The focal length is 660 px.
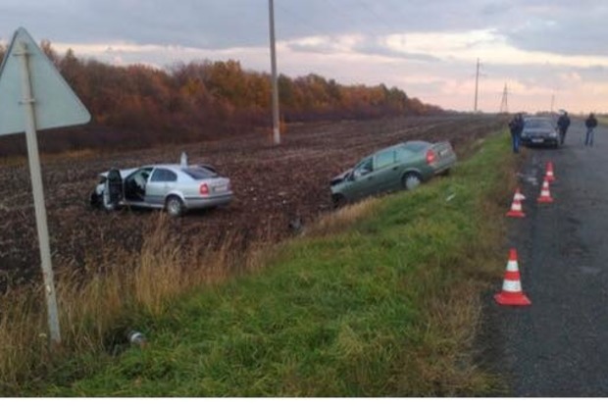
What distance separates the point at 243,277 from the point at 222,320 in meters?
2.19

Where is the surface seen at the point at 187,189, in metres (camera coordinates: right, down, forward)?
(-3.23, -0.37, 18.36)

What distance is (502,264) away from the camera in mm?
9094

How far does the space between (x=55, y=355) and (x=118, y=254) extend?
635cm

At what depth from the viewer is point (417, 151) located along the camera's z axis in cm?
1967

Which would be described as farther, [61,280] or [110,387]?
[61,280]

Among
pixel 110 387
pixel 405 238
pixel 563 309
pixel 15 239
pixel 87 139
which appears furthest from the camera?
pixel 87 139

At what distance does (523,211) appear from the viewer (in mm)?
14172

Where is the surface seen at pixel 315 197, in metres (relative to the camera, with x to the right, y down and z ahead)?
(0.36, -0.17, 21.16)

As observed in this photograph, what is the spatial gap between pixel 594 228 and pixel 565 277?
425 centimetres

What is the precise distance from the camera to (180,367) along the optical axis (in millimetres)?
5207

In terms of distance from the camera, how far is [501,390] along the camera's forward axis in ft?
16.4

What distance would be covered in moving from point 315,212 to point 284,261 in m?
8.71

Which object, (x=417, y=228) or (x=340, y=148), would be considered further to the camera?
(x=340, y=148)

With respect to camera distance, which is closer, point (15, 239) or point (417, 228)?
point (417, 228)

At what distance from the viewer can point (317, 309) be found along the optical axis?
21.7 feet

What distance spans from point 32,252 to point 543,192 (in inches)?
463

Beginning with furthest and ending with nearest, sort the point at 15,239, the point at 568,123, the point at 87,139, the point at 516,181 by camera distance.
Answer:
1. the point at 87,139
2. the point at 568,123
3. the point at 516,181
4. the point at 15,239

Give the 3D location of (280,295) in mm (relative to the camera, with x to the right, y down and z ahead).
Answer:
(-250, 1005, 7168)

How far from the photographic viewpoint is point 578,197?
16.6 meters

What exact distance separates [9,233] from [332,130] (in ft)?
214

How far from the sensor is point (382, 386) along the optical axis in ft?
16.2

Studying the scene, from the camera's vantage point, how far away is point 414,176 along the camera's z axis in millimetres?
19625
